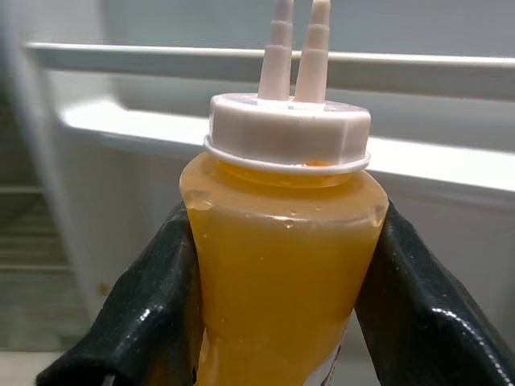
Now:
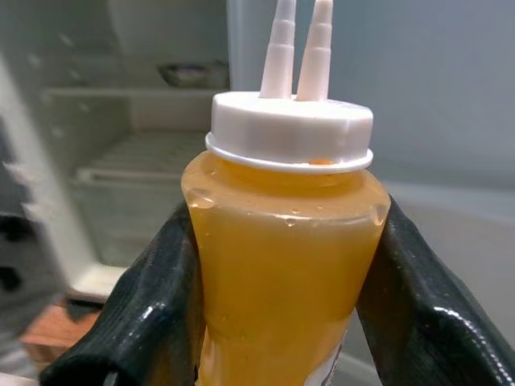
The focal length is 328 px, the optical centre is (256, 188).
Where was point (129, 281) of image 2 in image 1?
on the gripper
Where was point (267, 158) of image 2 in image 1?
moved
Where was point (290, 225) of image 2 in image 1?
moved
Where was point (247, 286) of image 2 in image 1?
moved
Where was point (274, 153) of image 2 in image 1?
moved
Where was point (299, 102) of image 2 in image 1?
on the gripper
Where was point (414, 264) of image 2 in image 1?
on the gripper
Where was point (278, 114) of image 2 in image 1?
moved
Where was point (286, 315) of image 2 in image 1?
moved
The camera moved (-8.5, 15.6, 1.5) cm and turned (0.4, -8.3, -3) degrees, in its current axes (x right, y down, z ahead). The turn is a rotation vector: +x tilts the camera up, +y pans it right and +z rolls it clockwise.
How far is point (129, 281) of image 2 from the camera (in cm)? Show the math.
In image 1: it moves with the camera, so can't triangulate
Estimated depth ~ 6.0 cm
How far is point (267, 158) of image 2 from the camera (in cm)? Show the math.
In image 1: it moved, so can't triangulate
Estimated depth ~ 6.2 cm
